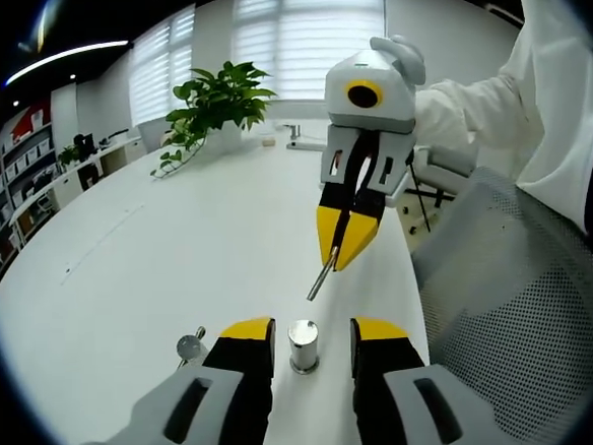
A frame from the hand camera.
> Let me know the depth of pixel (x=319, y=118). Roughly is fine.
210 cm.
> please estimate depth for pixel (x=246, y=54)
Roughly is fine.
189 cm.
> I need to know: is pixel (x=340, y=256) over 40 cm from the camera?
No.
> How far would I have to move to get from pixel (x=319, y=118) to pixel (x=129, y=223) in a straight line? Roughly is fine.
215 cm.
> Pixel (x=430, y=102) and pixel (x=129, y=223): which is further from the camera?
Pixel (x=129, y=223).
